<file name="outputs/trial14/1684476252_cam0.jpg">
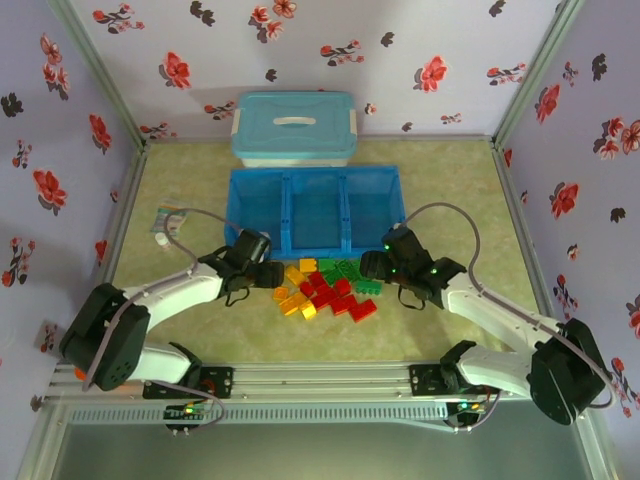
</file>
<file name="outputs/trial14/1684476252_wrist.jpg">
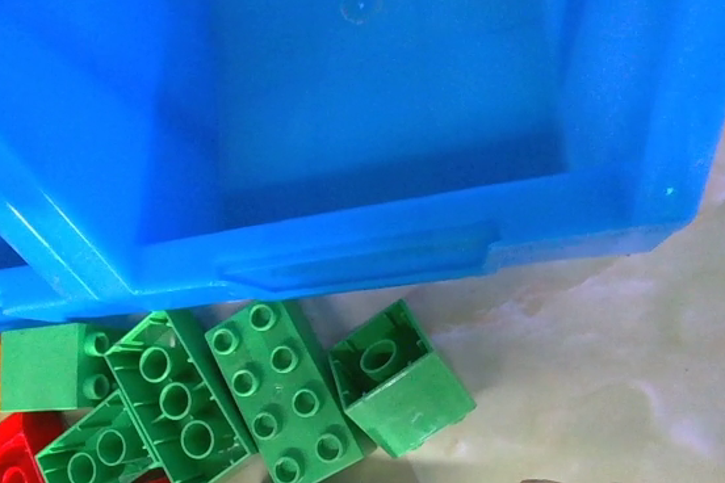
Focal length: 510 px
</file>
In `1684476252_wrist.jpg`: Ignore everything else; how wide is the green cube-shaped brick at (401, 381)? about 3.2 centimetres
